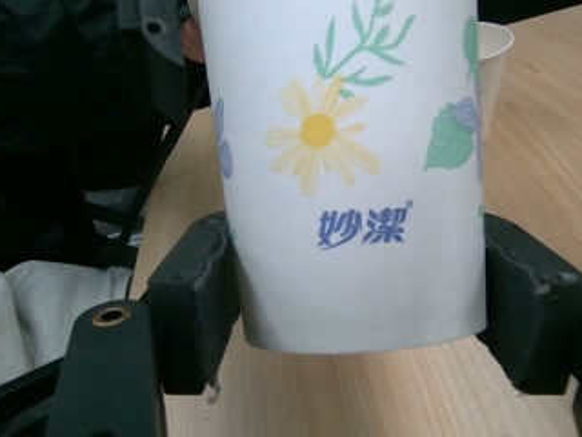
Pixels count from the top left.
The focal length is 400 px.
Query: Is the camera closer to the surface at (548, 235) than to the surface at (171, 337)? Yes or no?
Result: No.
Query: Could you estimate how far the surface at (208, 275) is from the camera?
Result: Approx. 0.071 m.
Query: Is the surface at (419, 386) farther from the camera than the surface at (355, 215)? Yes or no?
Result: Yes.
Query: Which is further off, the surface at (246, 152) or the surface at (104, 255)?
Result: The surface at (104, 255).
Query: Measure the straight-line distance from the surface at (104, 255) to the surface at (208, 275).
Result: Approx. 0.369 m.
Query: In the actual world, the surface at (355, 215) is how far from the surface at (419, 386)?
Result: Approx. 0.165 m.
